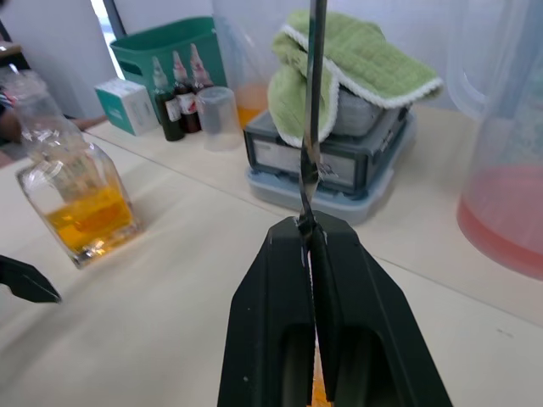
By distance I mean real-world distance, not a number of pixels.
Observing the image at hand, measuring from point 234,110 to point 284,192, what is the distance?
20.2cm

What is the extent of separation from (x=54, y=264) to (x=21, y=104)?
18.6cm

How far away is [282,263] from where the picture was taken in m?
0.069

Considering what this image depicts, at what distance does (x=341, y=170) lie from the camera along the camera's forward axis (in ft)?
1.296

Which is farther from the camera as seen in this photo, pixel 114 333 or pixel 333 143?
pixel 333 143

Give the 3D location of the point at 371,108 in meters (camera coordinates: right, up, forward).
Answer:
(0.109, 0.101, 0.365)

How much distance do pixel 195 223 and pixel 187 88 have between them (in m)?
0.274

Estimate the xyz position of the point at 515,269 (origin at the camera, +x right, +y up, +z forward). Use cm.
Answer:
(24.7, -6.9, 33.2)

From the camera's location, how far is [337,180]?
40.4 centimetres

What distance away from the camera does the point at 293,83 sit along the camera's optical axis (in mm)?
365

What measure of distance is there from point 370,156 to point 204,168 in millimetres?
273

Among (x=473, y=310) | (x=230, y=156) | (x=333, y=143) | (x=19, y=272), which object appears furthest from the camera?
(x=230, y=156)

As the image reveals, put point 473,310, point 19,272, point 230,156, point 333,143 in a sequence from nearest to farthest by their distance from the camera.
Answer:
point 19,272 < point 473,310 < point 333,143 < point 230,156

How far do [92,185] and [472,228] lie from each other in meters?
0.413

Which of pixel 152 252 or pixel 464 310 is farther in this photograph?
pixel 152 252

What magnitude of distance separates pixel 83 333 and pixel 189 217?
0.592ft

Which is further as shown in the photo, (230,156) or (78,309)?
(230,156)

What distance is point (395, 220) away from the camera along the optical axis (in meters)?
0.406

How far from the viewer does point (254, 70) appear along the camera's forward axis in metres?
0.534

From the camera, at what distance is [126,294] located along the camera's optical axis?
35.5 centimetres

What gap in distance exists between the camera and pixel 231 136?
0.562 m

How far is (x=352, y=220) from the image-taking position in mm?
403

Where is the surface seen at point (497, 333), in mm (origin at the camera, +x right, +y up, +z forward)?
(198, -117, 288)
